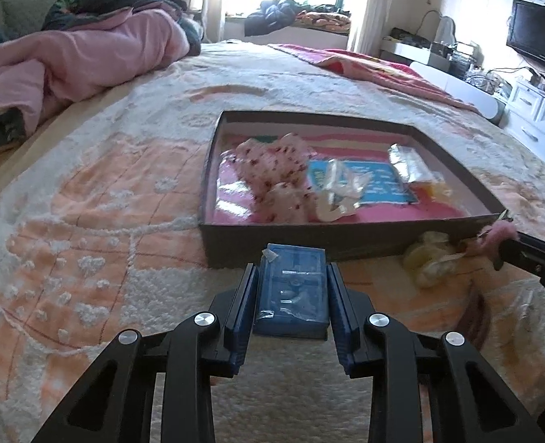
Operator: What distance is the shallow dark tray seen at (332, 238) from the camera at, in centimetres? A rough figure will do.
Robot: Looks like 17 centimetres.
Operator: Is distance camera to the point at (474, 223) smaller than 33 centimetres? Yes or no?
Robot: Yes.
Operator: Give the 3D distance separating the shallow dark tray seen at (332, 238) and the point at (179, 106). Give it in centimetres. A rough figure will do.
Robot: That's roughly 40 centimetres.
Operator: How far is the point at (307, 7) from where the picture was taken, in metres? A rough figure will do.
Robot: Roughly 2.14 metres.
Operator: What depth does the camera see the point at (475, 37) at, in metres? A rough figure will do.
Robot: I'd estimate 1.33 metres.
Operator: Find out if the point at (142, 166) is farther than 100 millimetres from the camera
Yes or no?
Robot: Yes.
